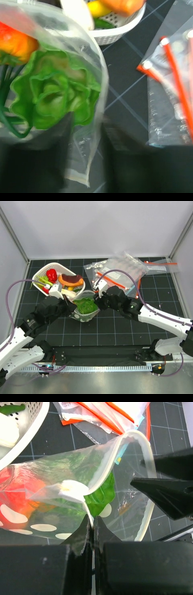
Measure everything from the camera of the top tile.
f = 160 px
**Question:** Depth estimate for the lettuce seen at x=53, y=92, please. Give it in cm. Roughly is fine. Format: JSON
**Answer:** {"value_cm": 19}

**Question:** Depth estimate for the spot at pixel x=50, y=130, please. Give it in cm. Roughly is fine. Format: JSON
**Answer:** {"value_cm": 10}

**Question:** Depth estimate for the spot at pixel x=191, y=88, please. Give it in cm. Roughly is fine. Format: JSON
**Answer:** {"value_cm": 36}

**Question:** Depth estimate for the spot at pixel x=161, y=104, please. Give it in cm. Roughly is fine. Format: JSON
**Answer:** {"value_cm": 35}

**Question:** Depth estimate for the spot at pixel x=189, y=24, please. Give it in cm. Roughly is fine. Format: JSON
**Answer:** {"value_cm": 40}

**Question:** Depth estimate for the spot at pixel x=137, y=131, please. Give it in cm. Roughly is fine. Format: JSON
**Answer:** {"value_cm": 34}

